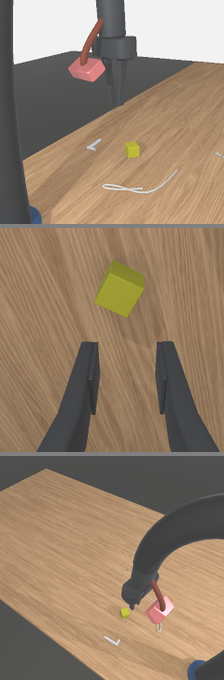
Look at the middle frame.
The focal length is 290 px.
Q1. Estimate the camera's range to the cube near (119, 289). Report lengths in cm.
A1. Around 21.3 centimeters.

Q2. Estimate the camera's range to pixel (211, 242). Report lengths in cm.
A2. Around 21.4 centimeters.

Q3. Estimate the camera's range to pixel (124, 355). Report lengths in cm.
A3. Around 28.6 centimeters.

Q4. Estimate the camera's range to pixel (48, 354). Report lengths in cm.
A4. Around 29.1 centimeters.

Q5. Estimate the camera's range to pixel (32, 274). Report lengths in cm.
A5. Around 24.2 centimeters.

